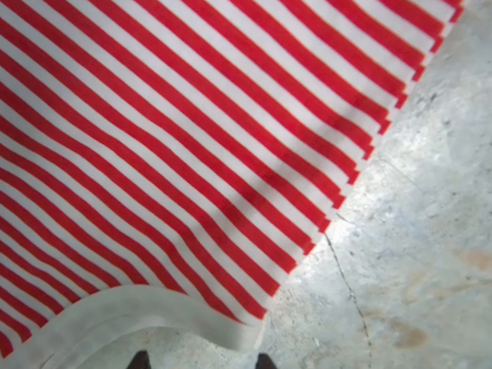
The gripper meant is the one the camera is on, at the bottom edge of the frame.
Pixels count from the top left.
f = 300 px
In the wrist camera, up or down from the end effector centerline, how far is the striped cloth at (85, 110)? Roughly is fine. up 6 centimetres
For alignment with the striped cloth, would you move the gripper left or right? left
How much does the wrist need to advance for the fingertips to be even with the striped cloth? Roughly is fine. around 6 centimetres
